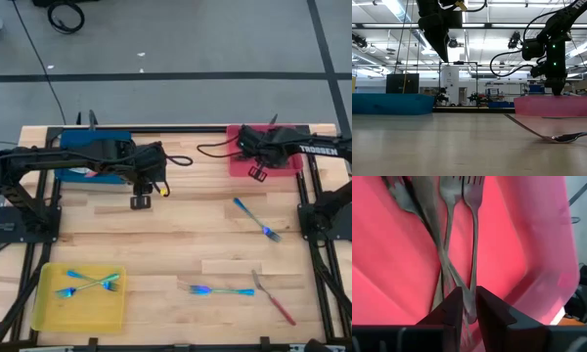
required vertical TCP shift to the grey metal fork located at column 447, row 258, wrist frame: 5 mm up
L/R offset from the gripper to the grey metal fork located at column 447, row 258: 19 mm to the left
remaining end effector advance to the grey metal fork located at column 447, row 258: 58 mm
